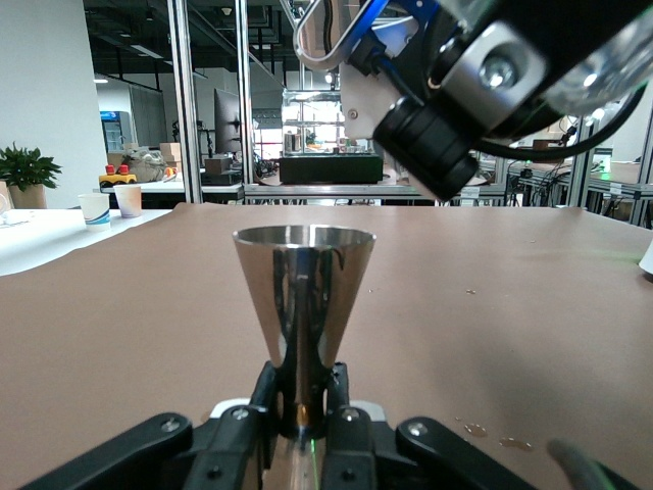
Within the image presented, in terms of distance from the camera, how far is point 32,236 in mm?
874

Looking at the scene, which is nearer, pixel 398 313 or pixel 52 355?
pixel 52 355

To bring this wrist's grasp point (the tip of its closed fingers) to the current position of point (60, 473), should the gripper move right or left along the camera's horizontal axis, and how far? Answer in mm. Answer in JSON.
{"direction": "left", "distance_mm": 53}

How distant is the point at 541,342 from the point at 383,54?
0.32m

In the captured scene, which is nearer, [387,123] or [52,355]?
[387,123]

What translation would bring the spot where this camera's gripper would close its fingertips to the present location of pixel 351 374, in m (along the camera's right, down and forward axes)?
(0.029, 0.046, 0.177)

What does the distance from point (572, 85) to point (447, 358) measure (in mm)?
256

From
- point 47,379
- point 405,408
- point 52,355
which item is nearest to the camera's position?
point 405,408

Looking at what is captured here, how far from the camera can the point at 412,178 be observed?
0.23 metres

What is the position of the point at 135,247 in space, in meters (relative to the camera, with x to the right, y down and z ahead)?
(-0.373, -0.003, 0.755)

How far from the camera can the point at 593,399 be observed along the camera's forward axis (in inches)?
12.02

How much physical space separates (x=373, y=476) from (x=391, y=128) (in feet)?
0.57

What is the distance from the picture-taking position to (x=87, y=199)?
91.8 centimetres

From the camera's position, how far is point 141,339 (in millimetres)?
402

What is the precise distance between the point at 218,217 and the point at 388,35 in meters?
0.86

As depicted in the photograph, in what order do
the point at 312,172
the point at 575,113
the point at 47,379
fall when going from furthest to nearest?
the point at 312,172
the point at 47,379
the point at 575,113

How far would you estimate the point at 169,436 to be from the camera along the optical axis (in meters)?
0.11

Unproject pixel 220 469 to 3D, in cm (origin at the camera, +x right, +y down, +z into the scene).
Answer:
(-2.4, 4.9, 8.8)

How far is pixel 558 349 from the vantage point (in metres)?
0.38

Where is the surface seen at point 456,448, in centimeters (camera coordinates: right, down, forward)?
(3.3, 5.1, 10.1)

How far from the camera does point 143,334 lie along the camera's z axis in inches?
16.30

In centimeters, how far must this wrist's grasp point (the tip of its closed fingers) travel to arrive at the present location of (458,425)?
16.5

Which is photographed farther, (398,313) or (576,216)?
(576,216)

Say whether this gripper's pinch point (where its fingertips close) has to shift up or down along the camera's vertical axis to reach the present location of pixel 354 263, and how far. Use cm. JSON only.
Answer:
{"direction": "up", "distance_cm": 5.8}

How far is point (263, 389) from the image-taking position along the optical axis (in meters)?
0.14

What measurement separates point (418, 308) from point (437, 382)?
15.1 cm

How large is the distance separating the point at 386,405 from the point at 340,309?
215 mm
